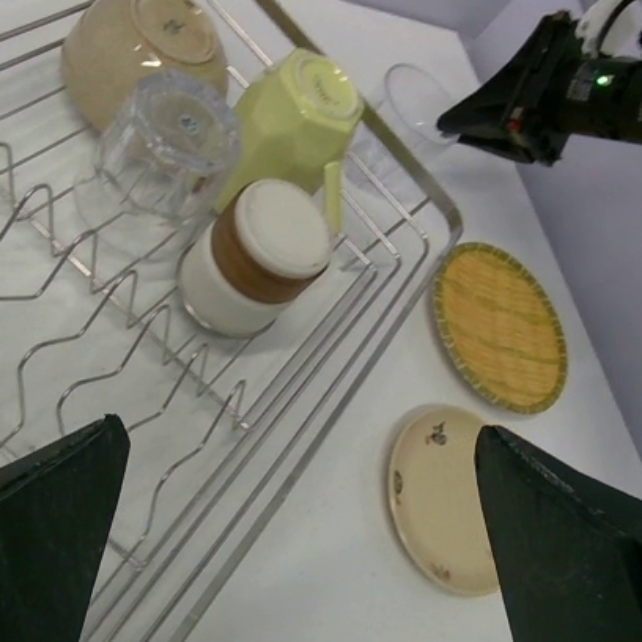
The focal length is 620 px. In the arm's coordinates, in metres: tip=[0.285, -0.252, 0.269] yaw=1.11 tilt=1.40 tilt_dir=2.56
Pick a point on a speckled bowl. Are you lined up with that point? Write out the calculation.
Speckled bowl: pixel (139, 29)
Spot straight below the gripper: (56, 567)
Offset right in the image ≈ -0.038 m (measured in the arm's xy plane; from this camera angle, the point appears right of the landing spot)
Offset up in the image ≈ 0.306 m
Image right, in the arm's axes = (cos(yaw), sin(yaw)) = (cos(1.11), sin(1.11)) = (0.445, 0.896)
Image up, in the arm's axes = (-sin(yaw), cos(yaw)) = (-0.896, 0.445)
Move = offset right · image right + offset up · image up = -0.038 · (0.445, 0.896) + 0.306 · (-0.896, 0.445) = (-0.291, 0.102) m
Goal = tip + move = (0.285, -0.252) + (-0.291, 0.102) = (-0.006, -0.150) m
Distance to move = √((-0.291)² + 0.102²) = 0.308 m
Lined up (within 0.02 m)? 0.308 ≥ 0.02, so no
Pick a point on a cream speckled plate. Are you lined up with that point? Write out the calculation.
Cream speckled plate: pixel (431, 475)
Spot straight below the gripper: (56, 567)
Offset right in the image ≈ 0.271 m
Offset up in the image ≈ 0.099 m
Image right, in the arm's axes = (cos(yaw), sin(yaw)) = (cos(1.11), sin(1.11)) = (0.445, 0.896)
Image up, in the arm's axes = (-sin(yaw), cos(yaw)) = (-0.896, 0.445)
Move = offset right · image right + offset up · image up = 0.271 · (0.445, 0.896) + 0.099 · (-0.896, 0.445) = (0.032, 0.287) m
Goal = tip + move = (0.285, -0.252) + (0.032, 0.287) = (0.317, 0.035) m
Distance to move = √(0.032² + 0.287²) = 0.289 m
Lined up (within 0.02 m)? 0.289 ≥ 0.02, so no
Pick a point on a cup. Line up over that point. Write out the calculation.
Cup: pixel (265, 249)
Spot straight below the gripper: (56, 567)
Offset right in the image ≈ 0.053 m
Offset up in the image ≈ 0.165 m
Image right, in the arm's axes = (cos(yaw), sin(yaw)) = (cos(1.11), sin(1.11)) = (0.445, 0.896)
Image up, in the arm's axes = (-sin(yaw), cos(yaw)) = (-0.896, 0.445)
Move = offset right · image right + offset up · image up = 0.053 · (0.445, 0.896) + 0.165 · (-0.896, 0.445) = (-0.124, 0.121) m
Goal = tip + move = (0.285, -0.252) + (-0.124, 0.121) = (0.161, -0.131) m
Distance to move = √((-0.124)² + 0.121²) = 0.173 m
Lined up before the move (within 0.02 m)? 0.173 ≥ 0.02, so no
